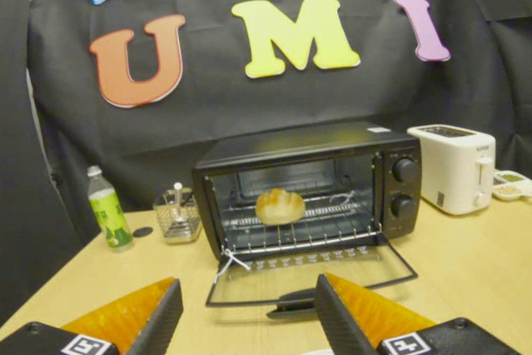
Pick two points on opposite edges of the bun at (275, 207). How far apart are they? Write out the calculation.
Physical size ≈ 7.4 cm
Endpoints: (255, 207), (305, 207)
Size in pixels = 305 - 255 = 50 px
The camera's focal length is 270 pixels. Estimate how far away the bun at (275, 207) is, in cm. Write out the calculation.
Depth = focal length · physical size / size in pixels = 270 · 7.4 / 50 = 40.0 cm
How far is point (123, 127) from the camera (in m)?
0.74
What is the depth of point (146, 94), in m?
0.72
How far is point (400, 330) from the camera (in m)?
0.08
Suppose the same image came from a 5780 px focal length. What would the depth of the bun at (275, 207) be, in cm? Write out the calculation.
Depth = focal length · physical size / size in pixels = 5780 · 7.4 / 50 = 855.4 cm
